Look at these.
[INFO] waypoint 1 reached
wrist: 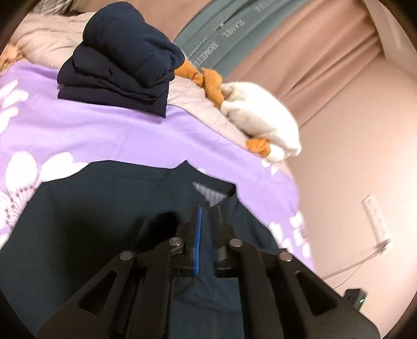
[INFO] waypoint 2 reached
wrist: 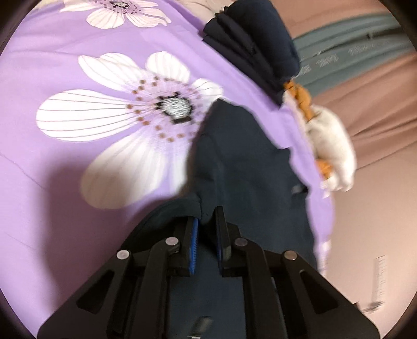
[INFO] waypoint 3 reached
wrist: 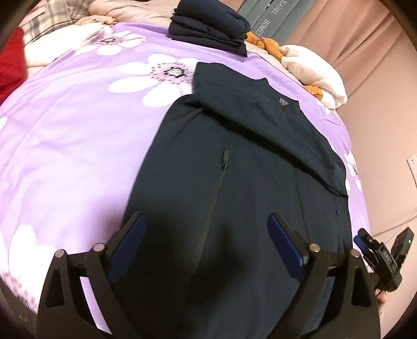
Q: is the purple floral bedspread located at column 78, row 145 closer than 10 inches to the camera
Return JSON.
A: {"result": true}
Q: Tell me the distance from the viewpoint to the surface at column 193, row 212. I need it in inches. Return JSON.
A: {"result_in": 6.0}
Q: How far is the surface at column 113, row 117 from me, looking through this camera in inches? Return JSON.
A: {"result_in": 6.8}
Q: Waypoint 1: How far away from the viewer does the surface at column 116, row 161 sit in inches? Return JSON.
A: {"result_in": 8.6}
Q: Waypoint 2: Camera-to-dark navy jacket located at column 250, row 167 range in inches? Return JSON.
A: {"result_in": 8.1}
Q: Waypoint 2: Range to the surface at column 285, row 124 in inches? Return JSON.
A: {"result_in": 15.2}
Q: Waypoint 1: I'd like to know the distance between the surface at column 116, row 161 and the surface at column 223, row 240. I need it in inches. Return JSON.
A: {"result_in": 8.3}
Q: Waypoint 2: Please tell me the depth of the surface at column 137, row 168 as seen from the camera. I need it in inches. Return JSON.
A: {"result_in": 4.5}
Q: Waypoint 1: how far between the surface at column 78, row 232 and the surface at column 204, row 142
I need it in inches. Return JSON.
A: {"result_in": 13.2}
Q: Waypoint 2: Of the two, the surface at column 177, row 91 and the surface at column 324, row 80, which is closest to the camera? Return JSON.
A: {"result": "surface at column 177, row 91"}
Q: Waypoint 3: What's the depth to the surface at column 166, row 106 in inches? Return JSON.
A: {"result_in": 8.6}
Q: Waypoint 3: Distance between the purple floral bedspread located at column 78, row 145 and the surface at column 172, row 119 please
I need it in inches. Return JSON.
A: {"result_in": 5.0}
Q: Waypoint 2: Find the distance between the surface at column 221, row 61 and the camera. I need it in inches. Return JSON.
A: {"result_in": 10.4}
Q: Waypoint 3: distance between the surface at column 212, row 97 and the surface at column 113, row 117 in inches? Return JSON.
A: {"result_in": 5.8}
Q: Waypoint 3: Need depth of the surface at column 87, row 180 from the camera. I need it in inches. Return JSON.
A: {"result_in": 4.9}
